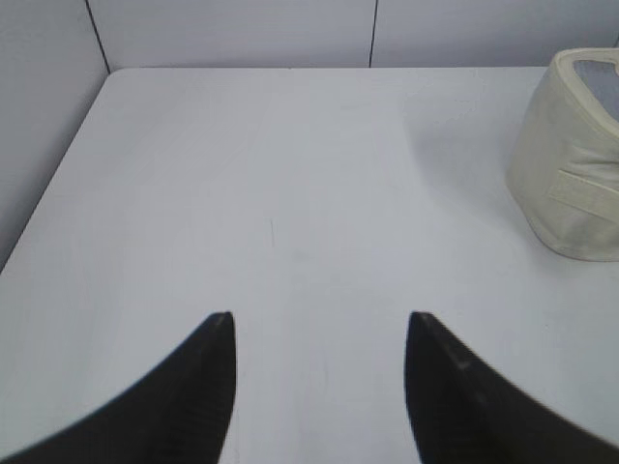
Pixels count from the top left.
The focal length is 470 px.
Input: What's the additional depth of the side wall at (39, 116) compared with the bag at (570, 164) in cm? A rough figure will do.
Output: 12 cm
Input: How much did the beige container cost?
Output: Can't tell from the photo.
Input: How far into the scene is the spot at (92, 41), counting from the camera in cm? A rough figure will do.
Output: 64 cm
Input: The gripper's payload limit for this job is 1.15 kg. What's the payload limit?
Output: The payload limit is 1.15 kg.
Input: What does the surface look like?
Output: It is a plain, flat white surface with pale panels along its edges.
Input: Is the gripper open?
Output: Yes, the gripper is open, with a gap between its fingers.
